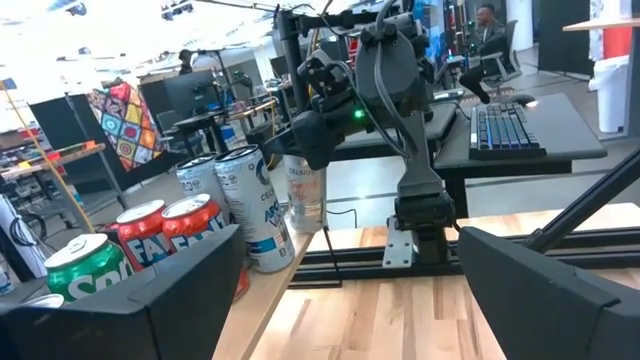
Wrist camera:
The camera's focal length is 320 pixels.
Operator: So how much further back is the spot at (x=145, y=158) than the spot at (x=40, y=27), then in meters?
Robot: Roughly 1.14 meters
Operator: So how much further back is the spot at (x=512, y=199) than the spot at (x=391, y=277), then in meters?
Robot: Roughly 1.65 meters
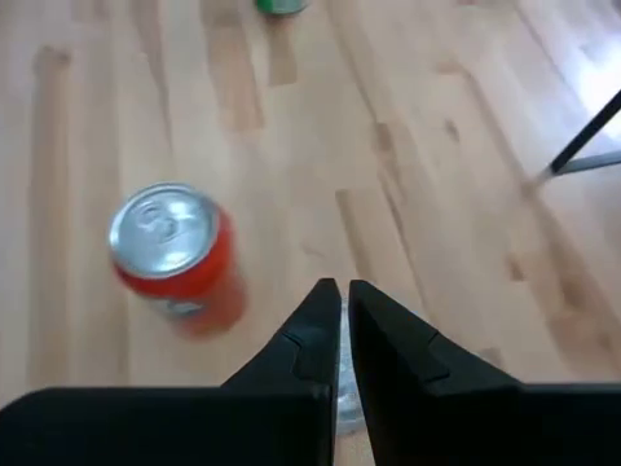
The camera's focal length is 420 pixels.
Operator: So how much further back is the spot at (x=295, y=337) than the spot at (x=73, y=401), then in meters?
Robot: Roughly 0.04 meters
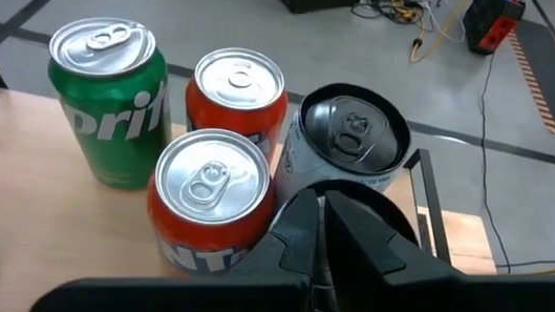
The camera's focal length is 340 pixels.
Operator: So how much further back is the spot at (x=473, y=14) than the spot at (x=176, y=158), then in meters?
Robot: Roughly 2.29 meters
